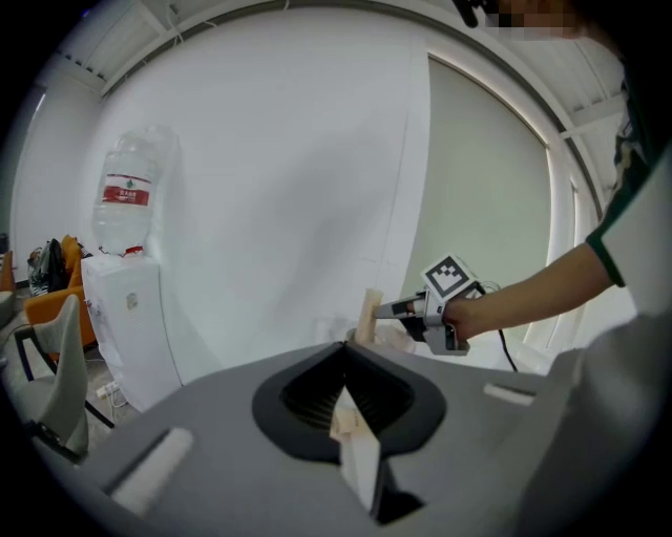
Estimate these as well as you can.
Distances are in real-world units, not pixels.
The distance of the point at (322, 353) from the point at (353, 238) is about 42 cm.
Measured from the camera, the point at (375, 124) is 43 cm away.
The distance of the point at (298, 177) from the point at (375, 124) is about 33 cm.
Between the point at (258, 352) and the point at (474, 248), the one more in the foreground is the point at (258, 352).
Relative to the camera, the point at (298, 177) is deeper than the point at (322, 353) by 36 cm.
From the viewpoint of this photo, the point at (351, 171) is 45 cm away.
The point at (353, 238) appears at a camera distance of 48 cm.
